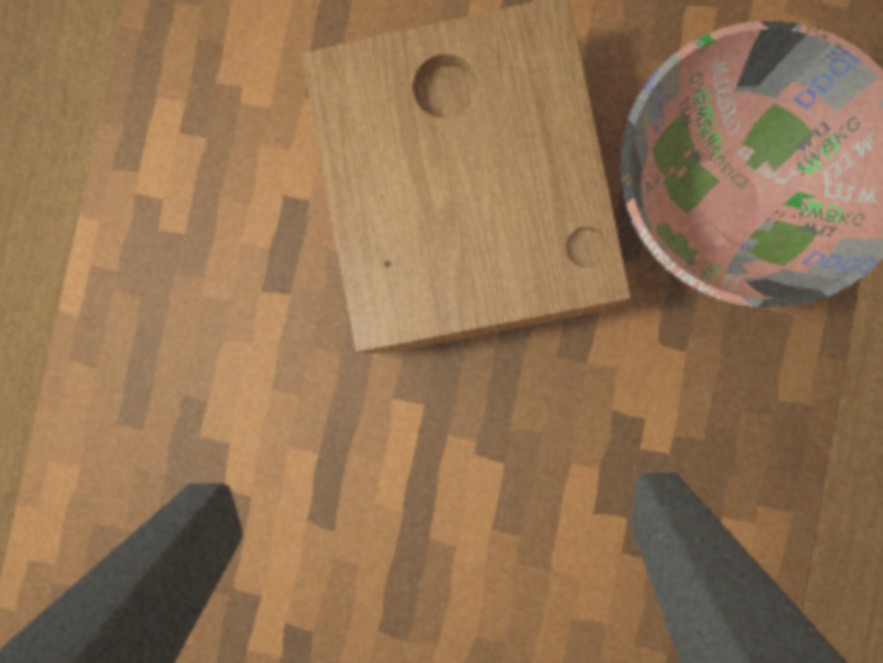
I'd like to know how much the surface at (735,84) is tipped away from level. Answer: approximately 55°
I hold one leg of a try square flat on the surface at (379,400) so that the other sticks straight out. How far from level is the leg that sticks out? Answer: approximately 90°
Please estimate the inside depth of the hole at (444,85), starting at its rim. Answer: approximately 1.2 cm
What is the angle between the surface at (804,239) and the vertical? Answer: approximately 39°
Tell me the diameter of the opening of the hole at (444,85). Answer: approximately 4.0 cm
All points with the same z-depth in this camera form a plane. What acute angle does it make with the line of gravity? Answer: approximately 81°
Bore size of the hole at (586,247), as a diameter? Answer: approximately 2.5 cm
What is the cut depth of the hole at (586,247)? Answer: approximately 0.6 cm
